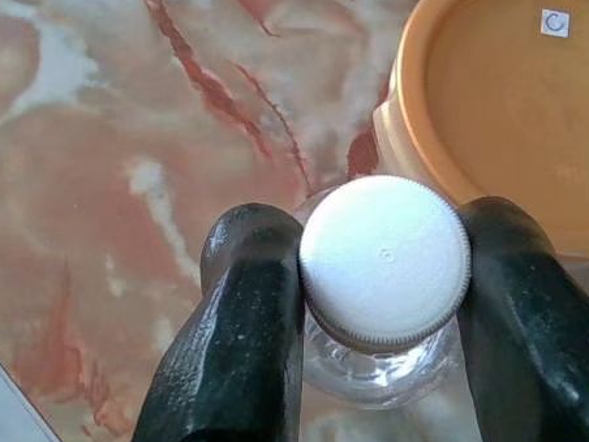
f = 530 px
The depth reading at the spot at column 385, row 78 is 259mm.
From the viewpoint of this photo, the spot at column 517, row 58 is 207mm away.
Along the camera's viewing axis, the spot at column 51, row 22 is 261mm out.
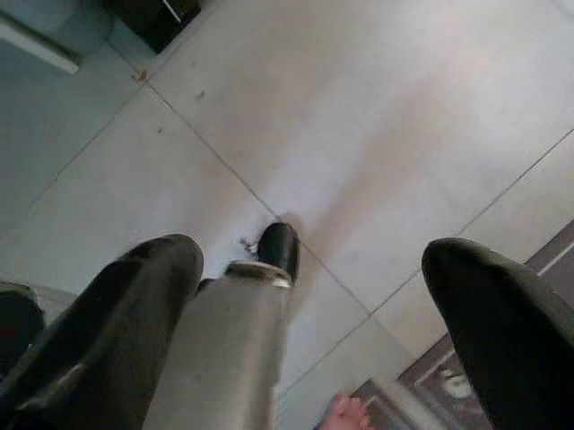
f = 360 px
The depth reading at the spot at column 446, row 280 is 91mm.
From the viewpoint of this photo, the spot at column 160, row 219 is 671mm away.
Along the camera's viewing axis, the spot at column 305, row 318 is 652mm out.
